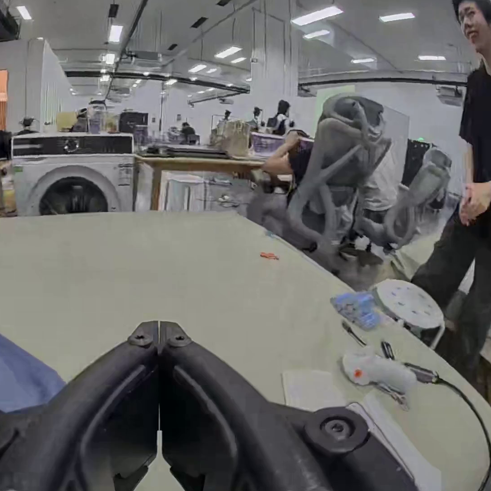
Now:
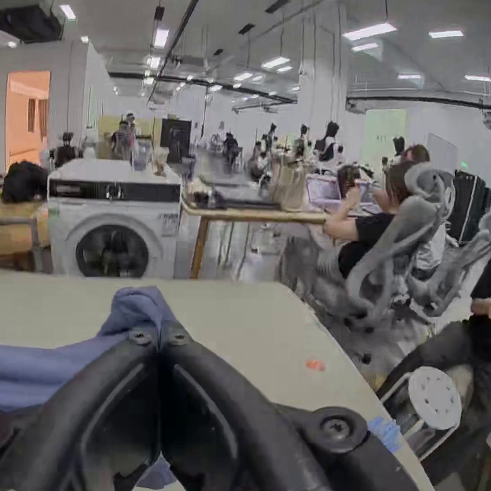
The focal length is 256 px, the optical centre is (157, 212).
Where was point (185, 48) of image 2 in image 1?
[139, 43]
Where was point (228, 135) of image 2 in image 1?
[185, 124]
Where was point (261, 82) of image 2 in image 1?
[216, 74]
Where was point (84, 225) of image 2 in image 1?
[46, 179]
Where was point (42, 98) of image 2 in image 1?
[0, 100]
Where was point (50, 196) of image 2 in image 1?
[14, 155]
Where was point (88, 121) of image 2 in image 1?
[46, 117]
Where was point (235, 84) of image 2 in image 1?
[190, 77]
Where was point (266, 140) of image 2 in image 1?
[221, 125]
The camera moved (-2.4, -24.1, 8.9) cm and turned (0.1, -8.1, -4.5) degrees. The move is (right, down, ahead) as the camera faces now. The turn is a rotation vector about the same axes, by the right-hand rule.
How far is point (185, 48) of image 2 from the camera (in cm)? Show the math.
In image 1: (139, 43)
Lens distortion: too large to triangulate
Estimated depth ≈ 698.7 cm
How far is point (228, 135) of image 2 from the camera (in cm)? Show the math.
In image 1: (185, 124)
Lens distortion: small
Without the rotation = (185, 124) rotated by (-0.1, 8.1, 4.5) degrees = (229, 126)
Parallax in y = 126 − 135 = -9 px, too small to triangulate
Estimated depth ≈ 753.3 cm
